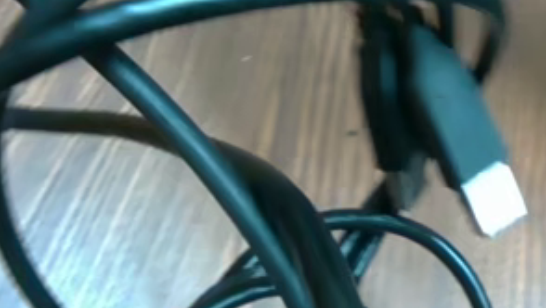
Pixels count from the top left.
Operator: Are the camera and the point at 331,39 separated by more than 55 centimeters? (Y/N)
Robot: N
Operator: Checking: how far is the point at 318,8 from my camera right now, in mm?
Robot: 375 millimeters
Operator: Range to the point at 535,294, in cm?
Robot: 30.8 centimeters
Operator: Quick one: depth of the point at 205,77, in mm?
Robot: 347 millimeters
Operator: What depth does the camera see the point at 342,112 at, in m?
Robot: 0.345 meters
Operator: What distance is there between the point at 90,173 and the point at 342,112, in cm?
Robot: 13.6 centimeters
